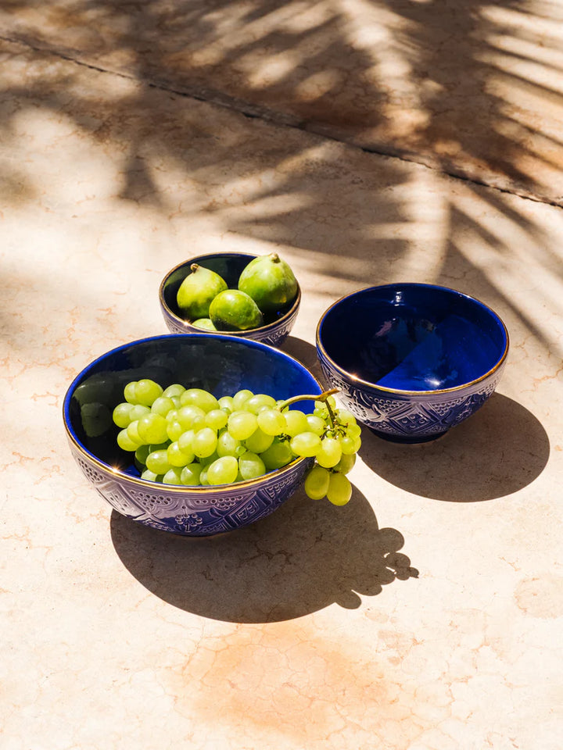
Query: Please tell me the depth of the green fig at [269, 282] as seen from the camera. In m, please. Digits only.
Result: 0.976
Query: Please tell me the depth of the bunch of green grapes at [234, 437] as seen from the camera. In m, please. Digits only.
Result: 0.797
Query: Please tell me the depth of the bowl filled with grapes at [206, 433] as seen from the camera. In m, please. Digits only.
Result: 0.796
Query: Please tell me the depth of the surface at [518, 210] as seen from the camera. In m, please. Digits only.
Result: 1.322
Query: Please tell me the depth of the blue ceramic bowl at [190, 371] as seen from the camera. In m, please. Digits only.
Result: 0.923
Query: Please tell me the depth of the surface at [448, 254] as seen from the camera. In m, please. Digits only.
Result: 1.235
